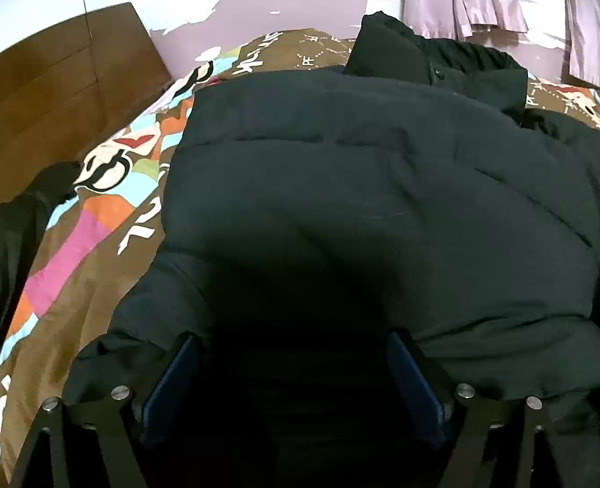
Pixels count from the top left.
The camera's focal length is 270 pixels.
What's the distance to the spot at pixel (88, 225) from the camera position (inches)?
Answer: ~11.4 inches
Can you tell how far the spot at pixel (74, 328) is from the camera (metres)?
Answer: ~0.181 metres
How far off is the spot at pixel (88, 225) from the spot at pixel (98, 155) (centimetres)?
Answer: ~24.8 centimetres
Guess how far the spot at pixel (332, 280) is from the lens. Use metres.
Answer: ~0.113 metres
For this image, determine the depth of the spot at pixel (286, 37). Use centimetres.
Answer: ~59.7 centimetres
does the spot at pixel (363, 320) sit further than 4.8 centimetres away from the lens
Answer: yes
